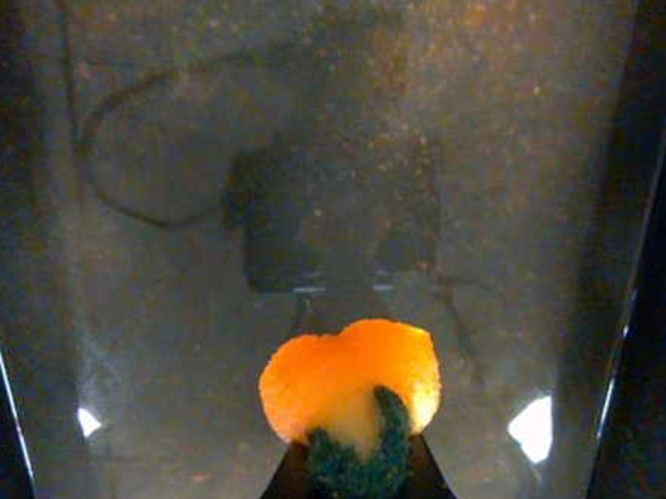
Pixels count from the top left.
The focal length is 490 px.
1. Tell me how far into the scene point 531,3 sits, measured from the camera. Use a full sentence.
The distance between the lens and point 531,3 is 106 millimeters.
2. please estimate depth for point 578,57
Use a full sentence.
The depth of point 578,57 is 109 millimeters.
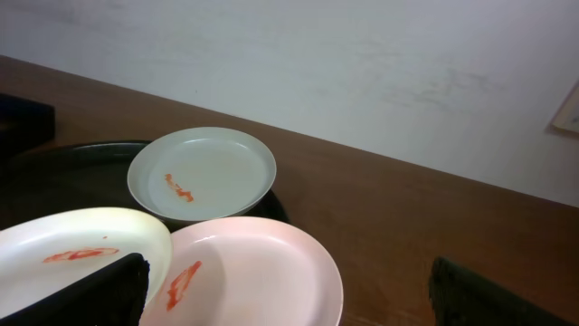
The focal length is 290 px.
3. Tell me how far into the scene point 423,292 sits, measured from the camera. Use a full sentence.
The distance between the lens and point 423,292 is 315 millimeters.
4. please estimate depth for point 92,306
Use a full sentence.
The depth of point 92,306 is 70 millimeters.
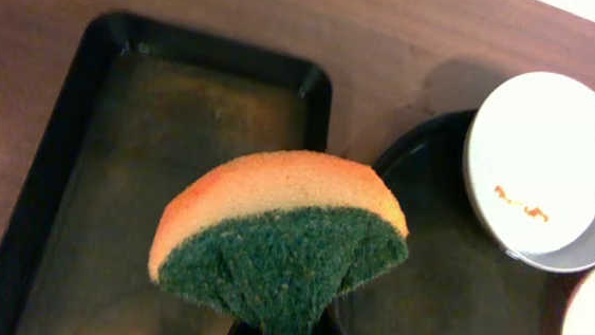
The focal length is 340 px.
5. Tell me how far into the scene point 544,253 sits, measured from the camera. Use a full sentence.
The distance between the lens and point 544,253 is 328 millimeters.
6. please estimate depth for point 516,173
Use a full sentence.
The depth of point 516,173 is 344 millimeters.
